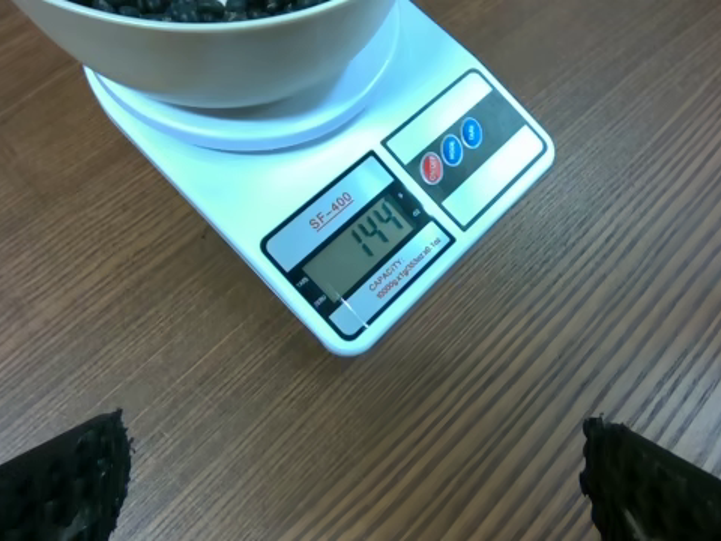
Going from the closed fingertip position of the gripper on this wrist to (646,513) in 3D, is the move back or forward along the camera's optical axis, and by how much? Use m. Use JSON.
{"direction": "back", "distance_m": 0.017}

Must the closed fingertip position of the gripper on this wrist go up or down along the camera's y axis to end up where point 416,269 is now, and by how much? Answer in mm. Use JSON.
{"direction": "up", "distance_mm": 34}

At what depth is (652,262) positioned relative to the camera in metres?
0.246

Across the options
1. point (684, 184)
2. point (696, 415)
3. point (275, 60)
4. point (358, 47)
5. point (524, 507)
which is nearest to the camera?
point (275, 60)

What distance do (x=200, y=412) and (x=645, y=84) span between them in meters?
0.297

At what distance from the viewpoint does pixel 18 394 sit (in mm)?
194

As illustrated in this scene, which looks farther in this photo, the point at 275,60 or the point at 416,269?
the point at 416,269

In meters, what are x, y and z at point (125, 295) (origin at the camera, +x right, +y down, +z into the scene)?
(-0.101, 0.011, 0.211)

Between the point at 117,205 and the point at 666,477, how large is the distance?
225 millimetres

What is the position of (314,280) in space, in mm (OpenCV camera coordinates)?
(-19, 4, 201)

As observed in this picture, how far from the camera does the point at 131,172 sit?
0.228 meters

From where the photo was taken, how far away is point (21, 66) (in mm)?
238

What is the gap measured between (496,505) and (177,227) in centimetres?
18.4

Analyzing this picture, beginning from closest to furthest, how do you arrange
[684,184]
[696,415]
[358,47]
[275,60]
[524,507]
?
[275,60], [358,47], [524,507], [696,415], [684,184]

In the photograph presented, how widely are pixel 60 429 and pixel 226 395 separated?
0.064m

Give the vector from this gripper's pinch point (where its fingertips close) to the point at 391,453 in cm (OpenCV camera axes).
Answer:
(1.3, 4.3, 10.9)

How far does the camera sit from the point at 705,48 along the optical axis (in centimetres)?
29.5

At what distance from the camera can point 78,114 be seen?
0.234 meters

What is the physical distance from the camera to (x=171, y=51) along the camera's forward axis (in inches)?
5.46

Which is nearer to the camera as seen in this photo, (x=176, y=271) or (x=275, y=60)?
(x=275, y=60)

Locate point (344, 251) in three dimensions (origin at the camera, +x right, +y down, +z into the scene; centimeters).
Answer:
(-0.7, -0.8, 20.6)

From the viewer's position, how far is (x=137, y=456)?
192mm

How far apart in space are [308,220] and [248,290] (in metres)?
0.043

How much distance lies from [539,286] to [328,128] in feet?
0.408

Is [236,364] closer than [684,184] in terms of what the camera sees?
Yes

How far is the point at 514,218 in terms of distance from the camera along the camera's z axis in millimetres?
244

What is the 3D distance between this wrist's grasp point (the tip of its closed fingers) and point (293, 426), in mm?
115
